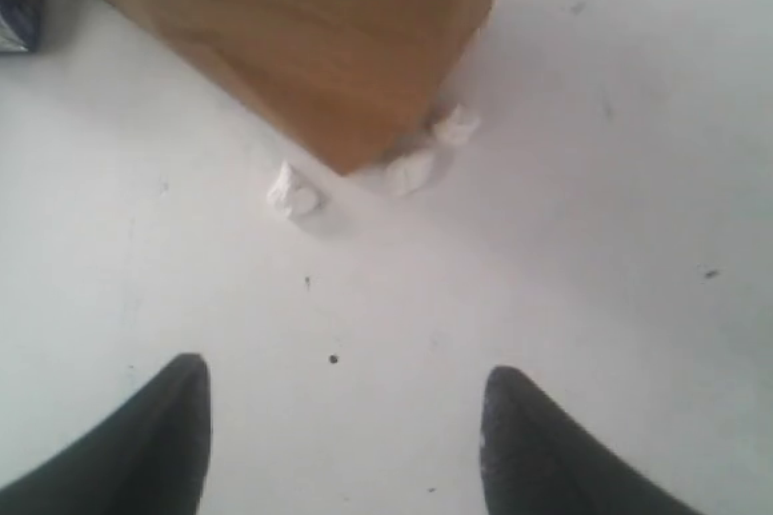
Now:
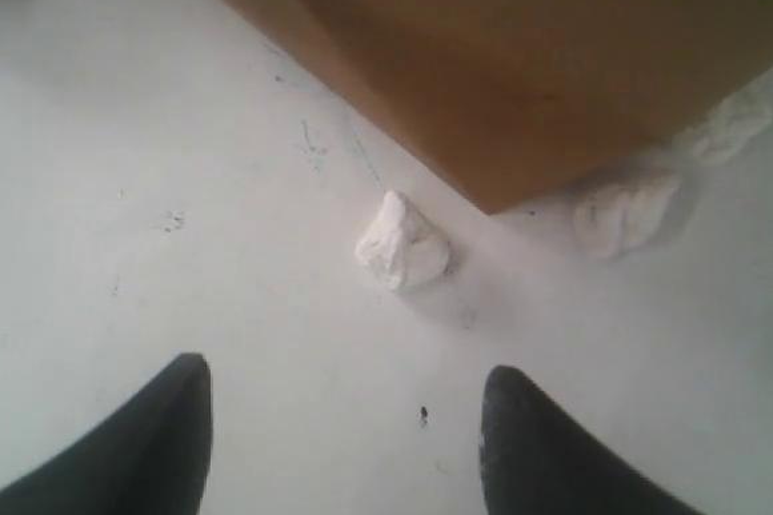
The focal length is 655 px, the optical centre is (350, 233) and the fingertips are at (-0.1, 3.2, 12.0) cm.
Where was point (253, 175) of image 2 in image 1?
[205, 157]
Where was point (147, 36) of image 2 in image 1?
[140, 83]
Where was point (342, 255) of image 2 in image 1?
[258, 198]
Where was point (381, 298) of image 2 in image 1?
[281, 221]
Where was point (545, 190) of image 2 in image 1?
[367, 159]
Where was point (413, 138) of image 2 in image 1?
[296, 134]
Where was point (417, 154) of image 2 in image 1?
[299, 143]
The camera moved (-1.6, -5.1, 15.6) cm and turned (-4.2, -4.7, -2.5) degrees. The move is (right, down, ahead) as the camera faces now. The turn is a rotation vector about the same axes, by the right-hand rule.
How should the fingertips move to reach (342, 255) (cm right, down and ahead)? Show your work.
Same point in image 1: (258, 198)
Lens distortion: small
Corrected for the turn = (258, 198) rotated by (4.2, 4.7, 2.5) degrees = (315, 147)
Parallax in y = 147 - 255 = -108 px
Pixels from centre = 147 - 233 = -86 px
Depth = (focal length * move down - pixels from centre * move ahead) / parallax = (655 * (-5.1) - (-86) * 15.6) / (-108) = (-3340.5 - (-1341.6)) / (-108) = -1998.9 / (-108) = 18.5 cm
Right of the camera = (x - centre x) * depth / focal length = (342 - 350) * 18.5 / 655 = -0.2 cm
Down from the camera = (y - centre y) * depth / focal length = (255 - 233) * 18.5 / 655 = 0.6 cm
Offset = (right, down, depth) - fingertips = (-0.2, 0.6, 18.5) - (-0.1, 3.2, 12.0) = (-0.1, -2.6, 6.5) cm
Would the fingertips close on that exact spot? no
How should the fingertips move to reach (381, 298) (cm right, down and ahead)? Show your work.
Same point in image 1: (281, 221)
Lens distortion: small
Corrected for the turn = (281, 221) rotated by (4.2, 4.7, 2.5) degrees = (336, 171)
Parallax in y = 171 - 298 = -127 px
Pixels from centre = 171 - 233 = -62 px
Depth = (focal length * move down - pixels from centre * move ahead) / parallax = (655 * (-5.1) - (-62) * 15.6) / (-127) = (-3340.5 - (-967.2)) / (-127) = -2373.3 / (-127) = 18.7 cm
Right of the camera = (x - centre x) * depth / focal length = (381 - 350) * 18.7 / 655 = 0.9 cm
Down from the camera = (y - centre y) * depth / focal length = (298 - 233) * 18.7 / 655 = 1.9 cm
Offset = (right, down, depth) - fingertips = (0.9, 1.9, 18.7) - (-0.1, 3.2, 12.0) = (1.0, -1.3, 6.7) cm
Would the fingertips close on that exact spot? no
